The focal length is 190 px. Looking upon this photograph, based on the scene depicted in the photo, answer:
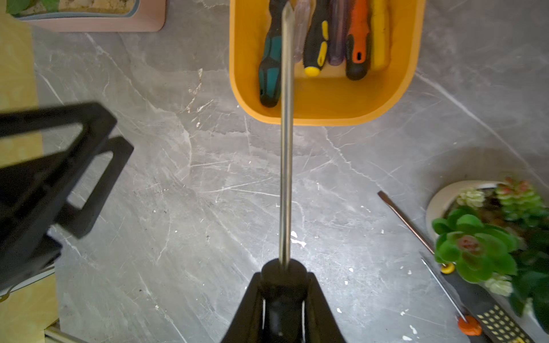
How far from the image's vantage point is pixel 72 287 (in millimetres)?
395

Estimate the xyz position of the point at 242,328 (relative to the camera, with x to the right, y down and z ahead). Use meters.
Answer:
(-0.011, 0.047, 0.062)

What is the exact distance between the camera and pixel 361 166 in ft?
0.759

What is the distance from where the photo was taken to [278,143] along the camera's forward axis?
255 mm

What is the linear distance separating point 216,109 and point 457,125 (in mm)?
288

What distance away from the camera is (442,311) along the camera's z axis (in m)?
0.221

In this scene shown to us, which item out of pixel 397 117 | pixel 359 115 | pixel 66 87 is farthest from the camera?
pixel 66 87

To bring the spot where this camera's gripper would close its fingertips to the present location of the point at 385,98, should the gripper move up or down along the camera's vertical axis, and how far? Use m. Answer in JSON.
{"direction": "up", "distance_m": 0.110}

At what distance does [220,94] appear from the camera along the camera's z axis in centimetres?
27.1

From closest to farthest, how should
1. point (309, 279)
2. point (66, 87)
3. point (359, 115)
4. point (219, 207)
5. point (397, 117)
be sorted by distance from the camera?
1. point (309, 279)
2. point (359, 115)
3. point (397, 117)
4. point (219, 207)
5. point (66, 87)

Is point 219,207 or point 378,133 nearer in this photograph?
point 378,133

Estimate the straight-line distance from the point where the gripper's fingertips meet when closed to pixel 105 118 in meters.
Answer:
0.135

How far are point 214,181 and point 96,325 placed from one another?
39.5 cm

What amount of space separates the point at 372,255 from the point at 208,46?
0.338 metres

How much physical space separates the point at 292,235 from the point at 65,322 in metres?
0.542

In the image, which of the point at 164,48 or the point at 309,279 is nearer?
the point at 309,279

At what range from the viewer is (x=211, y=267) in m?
0.299

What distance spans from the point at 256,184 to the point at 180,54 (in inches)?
8.31

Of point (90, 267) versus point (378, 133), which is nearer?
point (378, 133)

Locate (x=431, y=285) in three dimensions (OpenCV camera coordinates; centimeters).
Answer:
(18.0, 12.3, 22.2)

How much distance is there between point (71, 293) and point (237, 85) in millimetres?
537

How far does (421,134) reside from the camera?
0.213m

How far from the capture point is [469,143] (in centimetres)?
20.2

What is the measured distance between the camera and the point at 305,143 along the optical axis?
0.246 metres

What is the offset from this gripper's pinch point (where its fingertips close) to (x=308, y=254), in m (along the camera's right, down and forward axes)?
(0.042, 0.053, 0.163)

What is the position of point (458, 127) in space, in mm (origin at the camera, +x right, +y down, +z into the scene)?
(194, -43, 204)

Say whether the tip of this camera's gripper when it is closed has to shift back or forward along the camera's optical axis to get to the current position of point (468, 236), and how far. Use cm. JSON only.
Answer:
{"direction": "forward", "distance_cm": 5.8}
